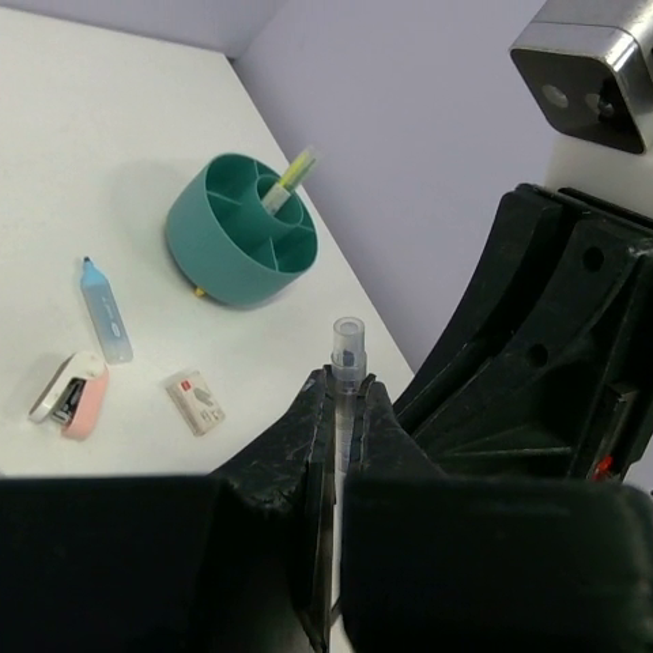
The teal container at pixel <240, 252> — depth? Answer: Depth: 50.8 centimeters.
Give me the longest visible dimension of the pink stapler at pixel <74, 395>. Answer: Looks like 5.8 centimeters.
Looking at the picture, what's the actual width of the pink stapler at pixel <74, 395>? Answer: Probably around 4.0 centimeters.
